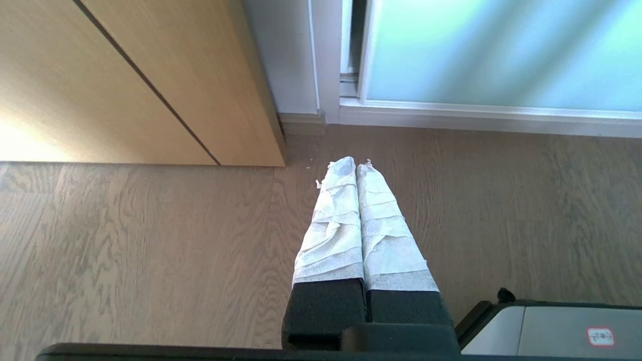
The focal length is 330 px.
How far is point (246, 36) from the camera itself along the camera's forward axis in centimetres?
39.7

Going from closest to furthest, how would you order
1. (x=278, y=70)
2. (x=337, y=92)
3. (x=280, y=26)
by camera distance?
(x=280, y=26), (x=278, y=70), (x=337, y=92)

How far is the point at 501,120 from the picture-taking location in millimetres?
748

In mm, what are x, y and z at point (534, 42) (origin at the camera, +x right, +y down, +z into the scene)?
(353, -236, 539)

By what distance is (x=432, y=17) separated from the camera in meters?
0.51

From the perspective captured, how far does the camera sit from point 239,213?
2.354ft

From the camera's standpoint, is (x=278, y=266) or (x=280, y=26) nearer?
(x=280, y=26)

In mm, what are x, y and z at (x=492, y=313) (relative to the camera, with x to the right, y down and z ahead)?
(221, 167, 422)

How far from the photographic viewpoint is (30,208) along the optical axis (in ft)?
2.40

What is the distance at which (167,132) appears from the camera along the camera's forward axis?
596mm

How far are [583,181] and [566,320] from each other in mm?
469

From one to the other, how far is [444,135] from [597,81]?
11.55 inches

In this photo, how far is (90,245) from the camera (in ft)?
2.28

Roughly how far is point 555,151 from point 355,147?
1.549 feet

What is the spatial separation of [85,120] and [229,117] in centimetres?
26.1

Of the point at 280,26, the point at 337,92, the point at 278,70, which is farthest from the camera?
the point at 337,92

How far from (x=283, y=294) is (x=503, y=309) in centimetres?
39.7

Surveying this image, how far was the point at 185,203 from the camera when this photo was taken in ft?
2.38

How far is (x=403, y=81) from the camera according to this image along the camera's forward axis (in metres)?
0.66

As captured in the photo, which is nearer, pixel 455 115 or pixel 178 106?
pixel 178 106

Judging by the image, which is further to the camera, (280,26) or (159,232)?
(159,232)

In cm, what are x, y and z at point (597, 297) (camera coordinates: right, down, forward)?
(55.6, 22.9, 65.8)

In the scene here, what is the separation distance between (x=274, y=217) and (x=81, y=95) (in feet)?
1.31
